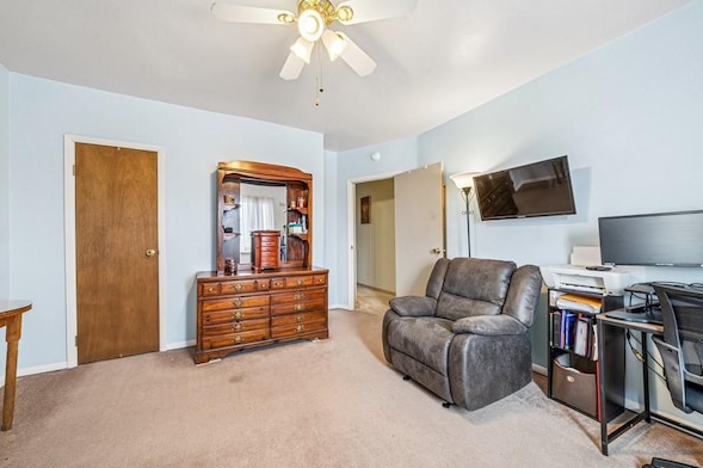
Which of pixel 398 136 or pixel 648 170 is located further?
pixel 398 136

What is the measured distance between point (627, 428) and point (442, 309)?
1.26 meters

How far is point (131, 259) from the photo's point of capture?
9.06 ft

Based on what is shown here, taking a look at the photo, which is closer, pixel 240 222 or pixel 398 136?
pixel 240 222

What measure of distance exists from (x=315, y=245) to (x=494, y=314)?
2327mm

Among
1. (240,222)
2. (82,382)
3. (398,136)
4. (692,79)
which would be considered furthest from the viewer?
(398,136)

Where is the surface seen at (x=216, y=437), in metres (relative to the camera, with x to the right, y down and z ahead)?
(-0.80, 1.19, 1.67)

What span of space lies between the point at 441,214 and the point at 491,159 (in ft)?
2.53

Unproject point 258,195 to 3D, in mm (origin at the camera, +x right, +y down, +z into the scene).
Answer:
(-1109, -458, 3386)

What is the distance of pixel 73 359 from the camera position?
2514mm

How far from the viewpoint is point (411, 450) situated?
1.61 meters

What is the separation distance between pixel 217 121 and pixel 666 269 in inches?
158

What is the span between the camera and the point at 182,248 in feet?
9.89

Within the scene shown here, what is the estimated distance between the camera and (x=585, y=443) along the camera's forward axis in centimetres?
170

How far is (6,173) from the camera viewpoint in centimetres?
229

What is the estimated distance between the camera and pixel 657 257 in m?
1.79

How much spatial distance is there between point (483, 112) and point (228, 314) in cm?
328

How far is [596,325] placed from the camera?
189cm

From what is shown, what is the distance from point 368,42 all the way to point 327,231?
283cm

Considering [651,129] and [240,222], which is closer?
[651,129]

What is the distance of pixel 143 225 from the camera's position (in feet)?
9.22

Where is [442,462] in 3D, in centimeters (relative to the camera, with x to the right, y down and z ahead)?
(46, 118, 153)

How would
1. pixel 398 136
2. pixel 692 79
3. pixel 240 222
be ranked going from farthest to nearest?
pixel 398 136
pixel 240 222
pixel 692 79
